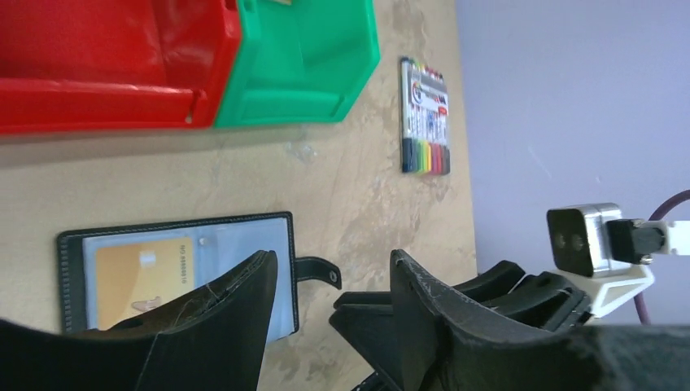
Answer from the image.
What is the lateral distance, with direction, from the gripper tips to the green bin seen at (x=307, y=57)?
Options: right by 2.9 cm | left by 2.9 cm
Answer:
left by 2.9 cm
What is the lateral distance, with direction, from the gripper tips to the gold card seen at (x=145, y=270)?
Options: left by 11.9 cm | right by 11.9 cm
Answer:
left by 11.9 cm
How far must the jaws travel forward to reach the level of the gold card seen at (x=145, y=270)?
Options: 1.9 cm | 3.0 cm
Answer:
3.0 cm
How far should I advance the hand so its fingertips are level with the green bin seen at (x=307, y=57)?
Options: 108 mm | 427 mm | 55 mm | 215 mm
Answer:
215 mm
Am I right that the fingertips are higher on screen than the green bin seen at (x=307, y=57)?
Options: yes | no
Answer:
no
